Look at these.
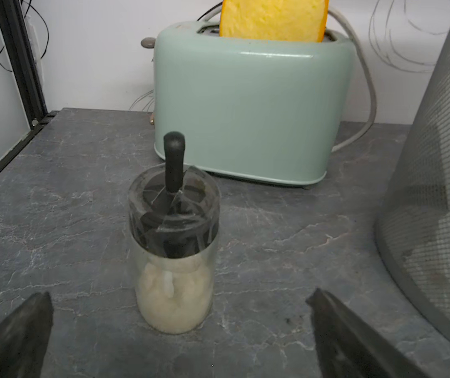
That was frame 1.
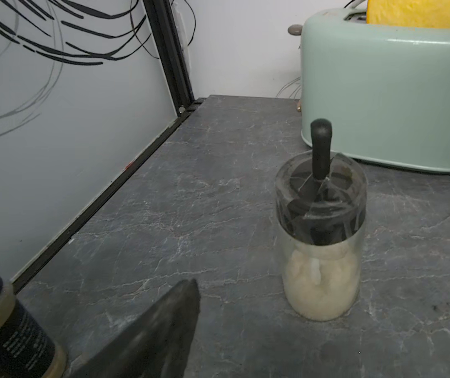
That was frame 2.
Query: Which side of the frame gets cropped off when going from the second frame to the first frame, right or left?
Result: left
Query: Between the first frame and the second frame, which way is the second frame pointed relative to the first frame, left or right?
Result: left
